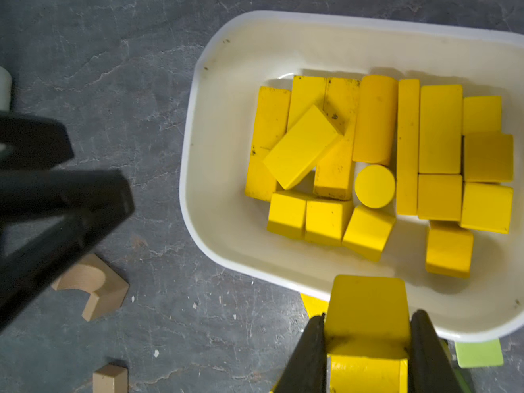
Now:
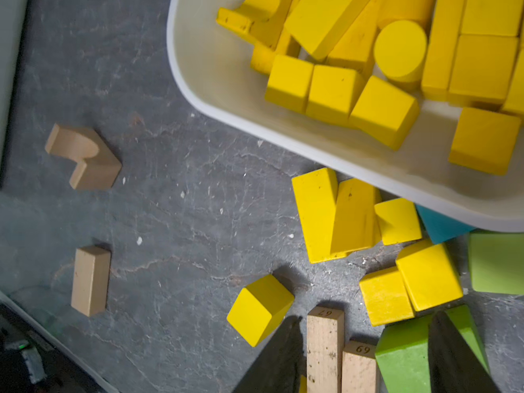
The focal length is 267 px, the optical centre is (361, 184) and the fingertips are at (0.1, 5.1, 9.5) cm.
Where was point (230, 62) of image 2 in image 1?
[229, 197]
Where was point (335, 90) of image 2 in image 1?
[327, 221]
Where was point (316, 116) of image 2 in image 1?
[314, 240]
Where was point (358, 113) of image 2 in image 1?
[348, 238]
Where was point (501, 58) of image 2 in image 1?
[452, 190]
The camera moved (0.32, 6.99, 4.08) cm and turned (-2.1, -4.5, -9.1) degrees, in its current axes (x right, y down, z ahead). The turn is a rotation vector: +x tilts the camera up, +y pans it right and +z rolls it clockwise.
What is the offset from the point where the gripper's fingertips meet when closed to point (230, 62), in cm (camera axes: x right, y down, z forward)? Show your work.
In image 1: (229, 197)
Lens distortion: small, but non-square pixels can throw off triangulation
Depth ~ 19.7 cm
Right of the camera ~ -9.7 cm
Down from the camera ~ -8.4 cm
From the fingertips = (right, down, depth) - fingertips = (-9.7, -8.4, 19.7) - (0.1, 5.1, 9.5) = (-9.8, -13.5, 10.2) cm
Between the fingers? no
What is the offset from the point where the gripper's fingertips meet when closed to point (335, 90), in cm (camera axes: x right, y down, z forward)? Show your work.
In image 1: (327, 221)
Lens distortion: small, but non-square pixels can throw off triangulation
Depth ~ 16.6 cm
Right of the camera ~ -1.6 cm
Down from the camera ~ -5.4 cm
From the fingertips = (right, down, depth) - fingertips = (-1.6, -5.4, 16.6) - (0.1, 5.1, 9.5) = (-1.7, -10.5, 7.1) cm
Between the fingers? no
